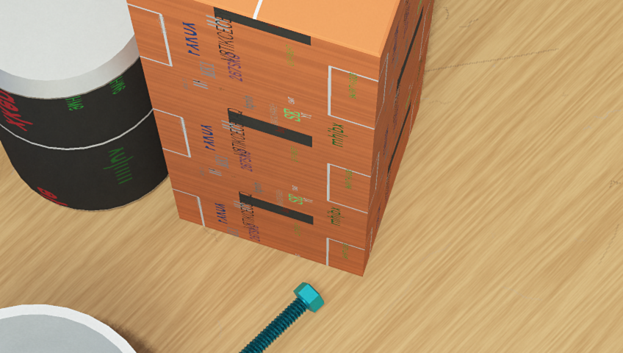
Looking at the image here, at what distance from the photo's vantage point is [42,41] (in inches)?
22.10

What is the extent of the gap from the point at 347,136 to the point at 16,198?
18.6 cm

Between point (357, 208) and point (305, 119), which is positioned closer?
point (305, 119)

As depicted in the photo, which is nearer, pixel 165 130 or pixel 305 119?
pixel 305 119

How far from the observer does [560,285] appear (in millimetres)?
664

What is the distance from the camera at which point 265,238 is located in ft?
2.16

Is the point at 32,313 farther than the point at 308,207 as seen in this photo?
No

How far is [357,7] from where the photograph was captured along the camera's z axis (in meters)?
0.47

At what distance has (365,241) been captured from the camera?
622mm

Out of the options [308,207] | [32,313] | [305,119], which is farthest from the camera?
[308,207]

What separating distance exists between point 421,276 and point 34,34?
6.92 inches

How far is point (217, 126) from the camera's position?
1.834ft

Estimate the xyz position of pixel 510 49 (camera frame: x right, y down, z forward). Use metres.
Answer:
(0.072, -0.046, 0.691)

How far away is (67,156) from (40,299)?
0.07 metres

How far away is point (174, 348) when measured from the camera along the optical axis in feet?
2.16

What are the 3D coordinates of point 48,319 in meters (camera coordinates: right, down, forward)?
(-0.078, 0.042, 0.565)

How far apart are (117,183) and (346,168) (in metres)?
0.12

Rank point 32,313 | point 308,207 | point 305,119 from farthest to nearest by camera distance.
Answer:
point 308,207
point 32,313
point 305,119

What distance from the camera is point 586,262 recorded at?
26.23 inches

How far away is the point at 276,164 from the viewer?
57.5 cm

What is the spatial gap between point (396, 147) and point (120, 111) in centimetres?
9.6

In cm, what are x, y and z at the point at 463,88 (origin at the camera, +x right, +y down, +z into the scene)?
(5.5, -3.2, 68.6)

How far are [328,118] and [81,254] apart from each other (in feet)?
0.58
